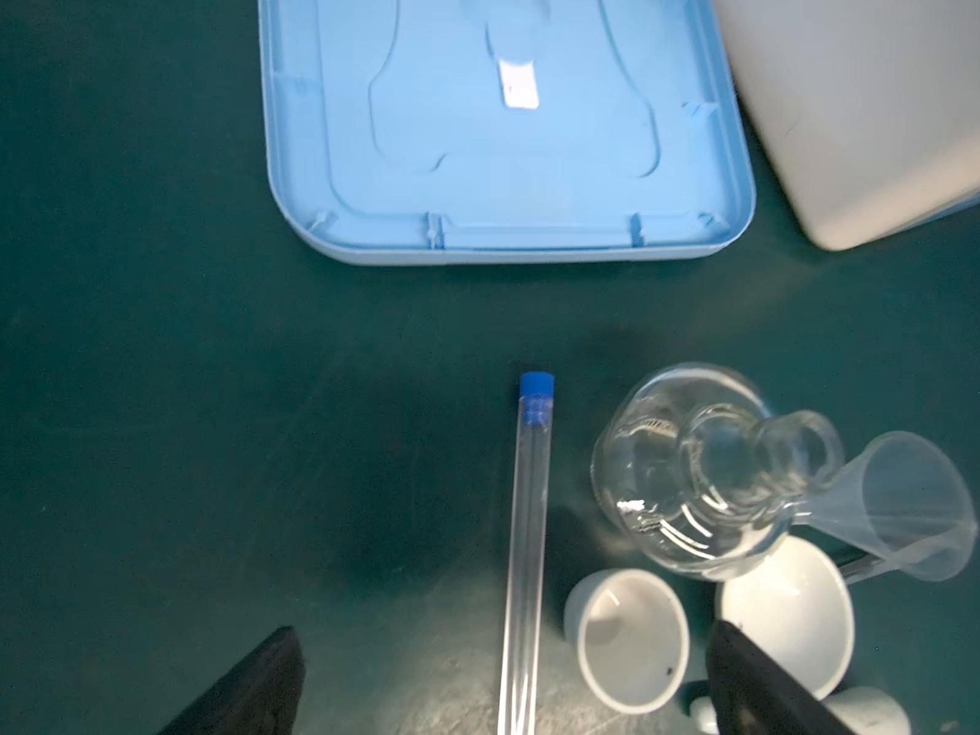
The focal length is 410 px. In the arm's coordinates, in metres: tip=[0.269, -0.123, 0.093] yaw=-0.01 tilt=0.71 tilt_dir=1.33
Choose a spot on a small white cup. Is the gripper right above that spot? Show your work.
Small white cup: at (626, 631)
Going straight down, the gripper lands at: (461, 571)
Gap right in the picture ~ 0.069 m
Gap up in the picture ~ -0.023 m
Picture right, in the arm's axes = (cos(yaw), sin(yaw)) = (cos(-0.01), sin(-0.01)) = (1.000, -0.010)
Picture up, in the arm's axes = (-sin(yaw), cos(yaw)) = (0.010, 1.000)
Move = gap right * picture right + gap up * picture up = 0.069 * (1.000, -0.010) + (-0.023) * (0.010, 1.000) = (0.069, -0.024) m
Goal = tip + move = (0.269, -0.123) + (0.069, -0.024) = (0.338, -0.147) m
Distance to move = sqrt(0.069**2 + (-0.024)**2) = 0.073 m
Lined up (within 0.02 m)? 0.073 >= 0.02, so no
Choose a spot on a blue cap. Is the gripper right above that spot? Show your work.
Blue cap: at (536, 386)
Going straight down, the gripper lands at: (461, 571)
Gap right in the picture ~ 0.031 m
Gap up in the picture ~ 0.072 m
Picture right, in the arm's axes = (cos(yaw), sin(yaw)) = (cos(-0.01), sin(-0.01)) = (1.000, -0.010)
Picture up, in the arm's axes = (-sin(yaw), cos(yaw)) = (0.010, 1.000)
Move = gap right * picture right + gap up * picture up = 0.031 * (1.000, -0.010) + 0.072 * (0.010, 1.000) = (0.032, 0.072) m
Goal = tip + move = (0.269, -0.123) + (0.032, 0.072) = (0.301, -0.051) m
Distance to move = sqrt(0.032**2 + 0.072**2) = 0.079 m
Lined up (within 0.02 m)? 0.079 >= 0.02, so no
